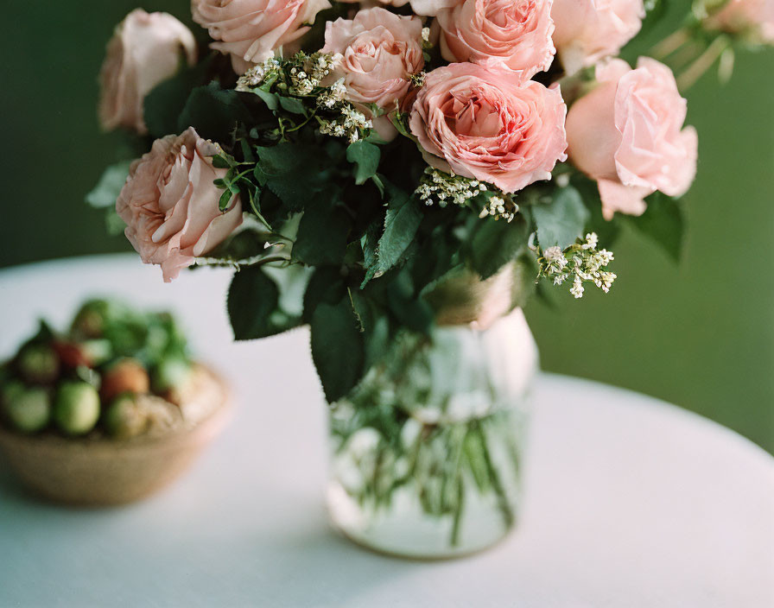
Looking at the pink rose at 632,135, how wide is it in metres?
Answer:
0.069
Next: the green leaf at 337,348 or the green fruit at 76,408, which is closer to the camera?
Answer:
green leaf
Work out how far the twine wrapped around vase at 479,296 is from the camera's viewpoint. In metres, please.
Answer:
0.567
